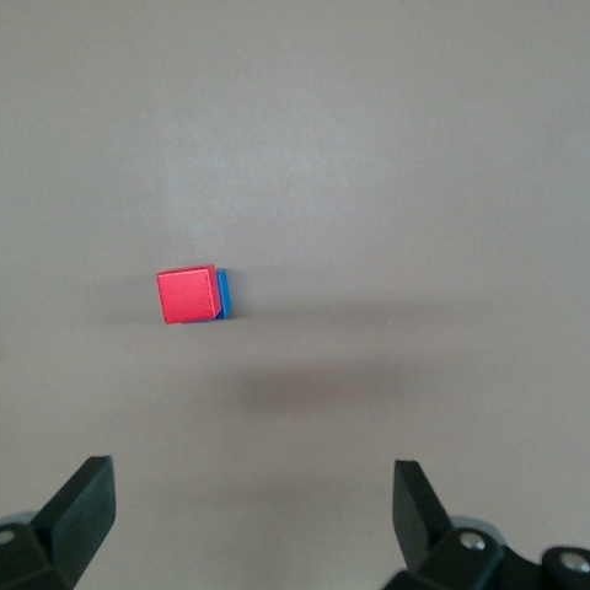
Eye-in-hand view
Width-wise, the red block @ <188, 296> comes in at 2.2 inches.
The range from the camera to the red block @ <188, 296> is 17.7 inches.
